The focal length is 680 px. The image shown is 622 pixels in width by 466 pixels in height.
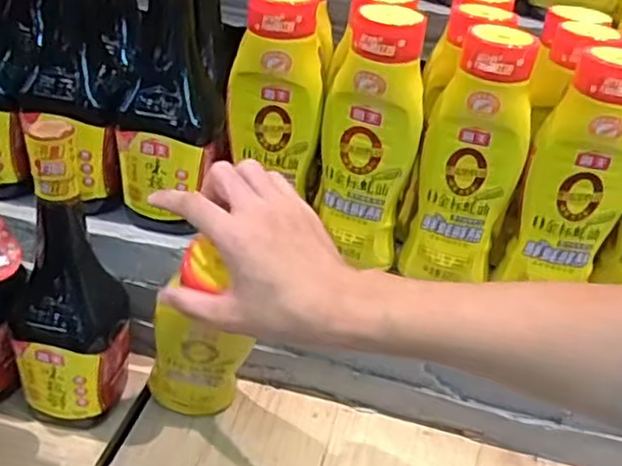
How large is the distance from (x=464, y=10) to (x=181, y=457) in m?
0.442

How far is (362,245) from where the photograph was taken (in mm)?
583

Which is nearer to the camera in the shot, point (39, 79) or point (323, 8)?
point (39, 79)

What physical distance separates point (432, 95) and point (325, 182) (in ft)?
0.389

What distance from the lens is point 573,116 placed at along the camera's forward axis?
0.487m

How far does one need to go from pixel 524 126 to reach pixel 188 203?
0.255m

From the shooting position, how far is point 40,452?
0.580 m

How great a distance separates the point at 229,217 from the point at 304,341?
0.300 feet

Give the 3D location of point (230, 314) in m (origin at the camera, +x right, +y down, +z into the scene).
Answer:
(-0.050, 0.051, 0.424)

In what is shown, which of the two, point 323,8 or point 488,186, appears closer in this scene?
point 488,186

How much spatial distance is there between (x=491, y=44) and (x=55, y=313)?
0.390m

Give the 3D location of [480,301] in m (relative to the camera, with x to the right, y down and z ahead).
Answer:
(0.094, 0.038, 0.375)

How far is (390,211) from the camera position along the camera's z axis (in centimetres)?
57.0

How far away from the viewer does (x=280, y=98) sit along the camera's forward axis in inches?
21.32

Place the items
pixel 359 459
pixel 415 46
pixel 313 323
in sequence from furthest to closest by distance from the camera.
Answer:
pixel 359 459 > pixel 415 46 > pixel 313 323

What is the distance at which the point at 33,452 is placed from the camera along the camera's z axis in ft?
1.901

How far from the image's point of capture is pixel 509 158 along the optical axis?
519 millimetres

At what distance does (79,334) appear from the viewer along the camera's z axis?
54.8 cm

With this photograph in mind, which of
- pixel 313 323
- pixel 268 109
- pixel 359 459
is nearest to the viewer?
pixel 313 323

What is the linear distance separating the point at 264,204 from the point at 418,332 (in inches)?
5.11

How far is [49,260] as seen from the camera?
54.3 cm

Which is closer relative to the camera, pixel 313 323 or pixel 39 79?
pixel 313 323

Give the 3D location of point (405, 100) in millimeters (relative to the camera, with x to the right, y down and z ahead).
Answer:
(72, -100, 516)
